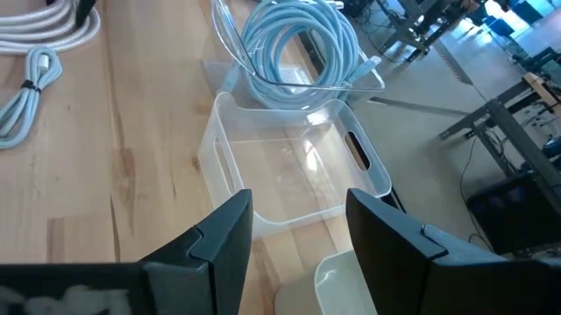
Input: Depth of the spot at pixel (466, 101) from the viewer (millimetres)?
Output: Approx. 3752 millimetres.
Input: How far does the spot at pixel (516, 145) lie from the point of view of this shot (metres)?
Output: Approx. 2.271 metres.
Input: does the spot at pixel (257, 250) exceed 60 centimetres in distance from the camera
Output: No.
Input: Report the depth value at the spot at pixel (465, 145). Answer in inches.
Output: Approx. 116.7 inches.
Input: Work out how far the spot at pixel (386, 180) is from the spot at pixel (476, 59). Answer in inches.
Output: Approx. 220.2 inches.
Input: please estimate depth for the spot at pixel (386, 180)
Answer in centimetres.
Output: Approx. 33.1 centimetres.
